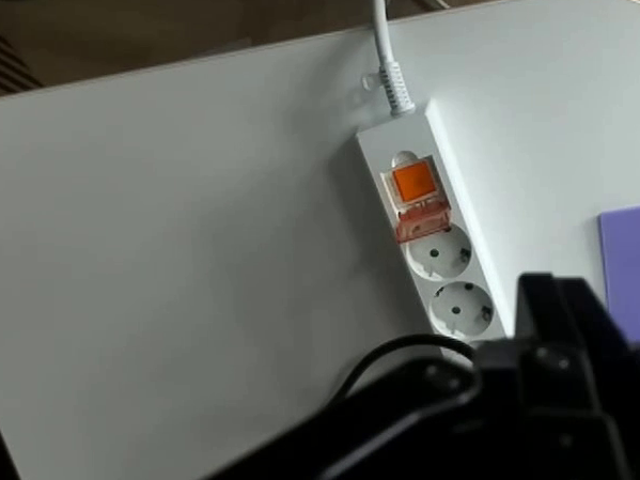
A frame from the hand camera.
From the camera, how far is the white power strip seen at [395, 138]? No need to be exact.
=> 46 centimetres
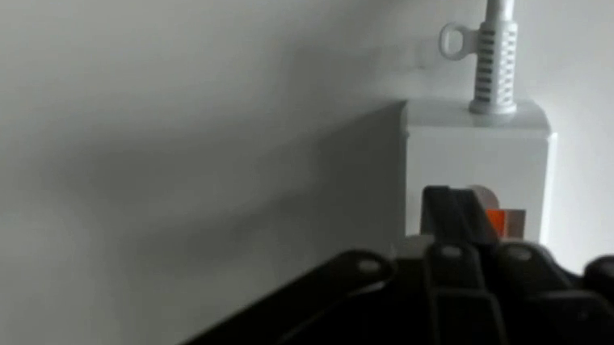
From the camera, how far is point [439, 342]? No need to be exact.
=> 9 centimetres
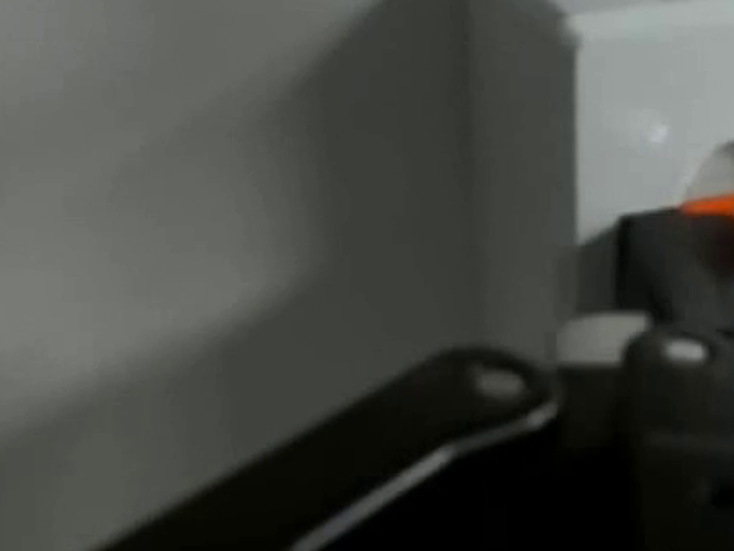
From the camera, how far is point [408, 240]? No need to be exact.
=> 21 centimetres
